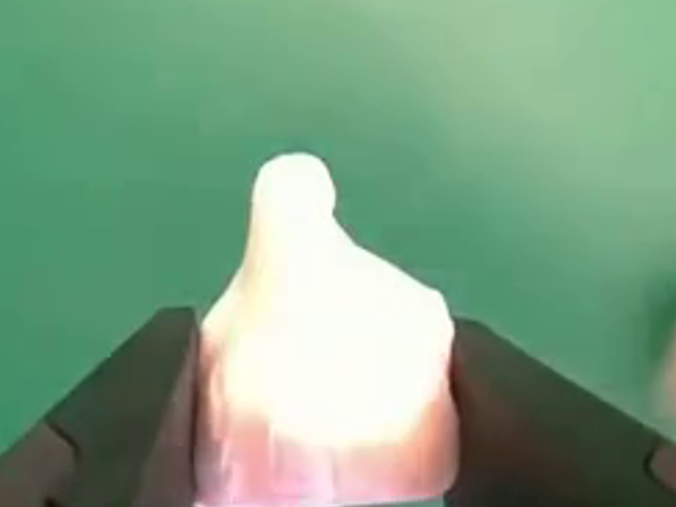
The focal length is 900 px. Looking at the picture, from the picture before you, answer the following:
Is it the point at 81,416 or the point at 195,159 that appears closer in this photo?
the point at 81,416

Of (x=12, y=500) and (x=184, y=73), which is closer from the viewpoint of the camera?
(x=12, y=500)

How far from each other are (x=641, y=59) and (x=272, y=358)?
0.135 meters

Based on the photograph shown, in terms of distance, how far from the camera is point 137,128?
0.202 meters

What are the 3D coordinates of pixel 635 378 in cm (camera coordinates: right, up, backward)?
(6.4, -2.7, -20.7)

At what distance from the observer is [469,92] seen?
0.652 feet

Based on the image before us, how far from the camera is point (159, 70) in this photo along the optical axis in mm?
200

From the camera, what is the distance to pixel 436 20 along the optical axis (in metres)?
0.197

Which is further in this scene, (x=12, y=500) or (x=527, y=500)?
(x=527, y=500)

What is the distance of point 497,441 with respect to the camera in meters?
0.089

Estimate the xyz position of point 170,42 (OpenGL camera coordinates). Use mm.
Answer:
(-38, 48, -199)

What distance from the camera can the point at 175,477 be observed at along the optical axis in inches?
3.08

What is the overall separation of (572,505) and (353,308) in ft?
0.102

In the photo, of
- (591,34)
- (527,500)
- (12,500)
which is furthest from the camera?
(591,34)

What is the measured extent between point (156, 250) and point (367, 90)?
0.060m

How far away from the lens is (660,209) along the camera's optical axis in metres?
0.201

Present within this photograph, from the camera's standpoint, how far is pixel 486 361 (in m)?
0.096

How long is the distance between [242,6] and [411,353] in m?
0.124

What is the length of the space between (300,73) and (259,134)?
1.6 cm

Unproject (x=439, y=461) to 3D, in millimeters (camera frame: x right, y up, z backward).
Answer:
(10, -21, -94)

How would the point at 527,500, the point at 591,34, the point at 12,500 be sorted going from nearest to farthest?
the point at 12,500
the point at 527,500
the point at 591,34

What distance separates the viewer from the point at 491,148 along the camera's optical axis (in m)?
0.200
